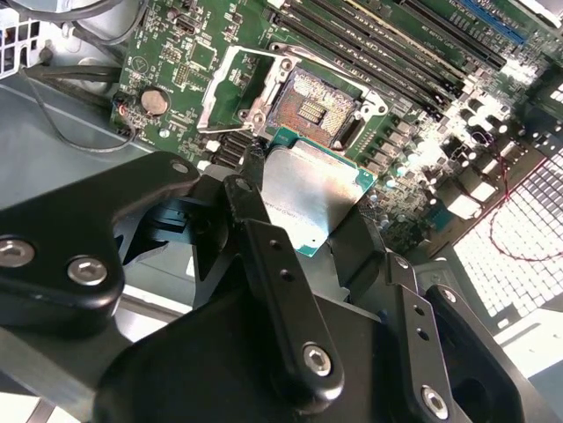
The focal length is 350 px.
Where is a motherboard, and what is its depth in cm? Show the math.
Location: (407, 90)
Opposite edges: (115, 126), (523, 126)
Apparent span = 523 - 115 = 408 px
Physical span ≈ 33.1 cm
Distance from the camera = focal length * physical span / apparent span = 350 * 33.1 / 408 = 28.4 cm
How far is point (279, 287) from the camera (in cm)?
7.6
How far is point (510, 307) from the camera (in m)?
0.235
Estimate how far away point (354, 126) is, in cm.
28.1
